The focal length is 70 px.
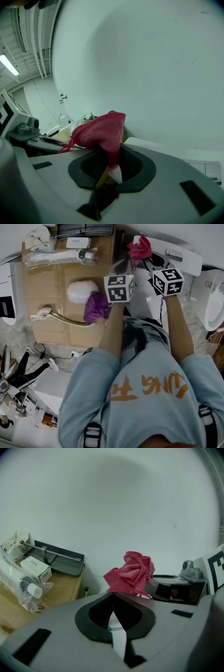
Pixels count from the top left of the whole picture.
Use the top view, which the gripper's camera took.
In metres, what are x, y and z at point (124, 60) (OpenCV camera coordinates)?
(0.042, -0.187, 0.201)

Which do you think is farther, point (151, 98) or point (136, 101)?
point (136, 101)

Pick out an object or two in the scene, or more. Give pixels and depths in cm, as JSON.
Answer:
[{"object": "crumpled red cloth", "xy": [99, 131], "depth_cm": 8.4}]

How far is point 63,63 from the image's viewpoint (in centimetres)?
68.1

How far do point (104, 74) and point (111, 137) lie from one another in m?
0.305

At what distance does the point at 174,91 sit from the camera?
0.138 meters

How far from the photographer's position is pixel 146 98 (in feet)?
0.699

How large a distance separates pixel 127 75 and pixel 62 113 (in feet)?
10.294

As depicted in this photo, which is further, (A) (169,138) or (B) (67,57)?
(B) (67,57)

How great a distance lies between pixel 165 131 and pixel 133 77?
235 millimetres

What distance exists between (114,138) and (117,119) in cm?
2.7

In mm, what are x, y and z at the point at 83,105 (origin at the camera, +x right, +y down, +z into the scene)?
(-302, -66, 666)

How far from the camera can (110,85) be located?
300 mm

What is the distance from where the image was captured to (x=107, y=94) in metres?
0.341

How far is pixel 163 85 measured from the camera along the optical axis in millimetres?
154

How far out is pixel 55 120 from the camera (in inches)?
102.58

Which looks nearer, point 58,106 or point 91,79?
point 91,79

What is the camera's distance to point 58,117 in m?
1.614
